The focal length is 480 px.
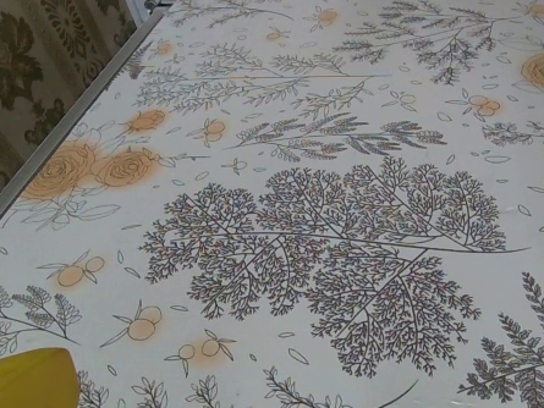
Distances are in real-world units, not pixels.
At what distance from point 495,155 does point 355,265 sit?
3.54 inches

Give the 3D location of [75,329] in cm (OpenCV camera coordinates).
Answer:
(-7.9, 5.0, 19.7)

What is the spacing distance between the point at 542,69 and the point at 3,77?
0.35 m

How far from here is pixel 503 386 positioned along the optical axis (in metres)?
0.15

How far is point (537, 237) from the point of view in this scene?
7.26 inches

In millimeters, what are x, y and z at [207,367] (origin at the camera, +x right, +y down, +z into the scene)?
(-23, 59, 175)

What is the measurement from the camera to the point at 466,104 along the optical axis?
0.24m

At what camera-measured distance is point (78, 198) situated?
0.25 m

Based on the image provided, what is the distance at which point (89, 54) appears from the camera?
0.42 metres

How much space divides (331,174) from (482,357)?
106 mm

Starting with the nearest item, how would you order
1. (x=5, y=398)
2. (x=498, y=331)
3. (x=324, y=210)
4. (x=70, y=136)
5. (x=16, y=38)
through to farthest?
(x=5, y=398) < (x=498, y=331) < (x=324, y=210) < (x=70, y=136) < (x=16, y=38)

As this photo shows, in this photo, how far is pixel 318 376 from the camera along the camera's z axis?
0.17 m

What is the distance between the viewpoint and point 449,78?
262 millimetres

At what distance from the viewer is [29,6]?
0.36 meters

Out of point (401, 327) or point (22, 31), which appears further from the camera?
point (22, 31)

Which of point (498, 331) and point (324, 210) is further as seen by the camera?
point (324, 210)

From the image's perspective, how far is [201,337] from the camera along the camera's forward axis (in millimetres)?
184

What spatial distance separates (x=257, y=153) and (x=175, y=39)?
0.490 ft

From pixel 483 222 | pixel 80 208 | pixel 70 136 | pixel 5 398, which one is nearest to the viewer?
pixel 5 398

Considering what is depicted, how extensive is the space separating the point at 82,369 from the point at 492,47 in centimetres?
27.3

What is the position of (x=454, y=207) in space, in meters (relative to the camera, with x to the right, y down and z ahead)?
(0.079, 0.001, 0.202)

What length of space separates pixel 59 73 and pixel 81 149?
0.14 m

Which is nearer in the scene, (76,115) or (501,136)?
(501,136)
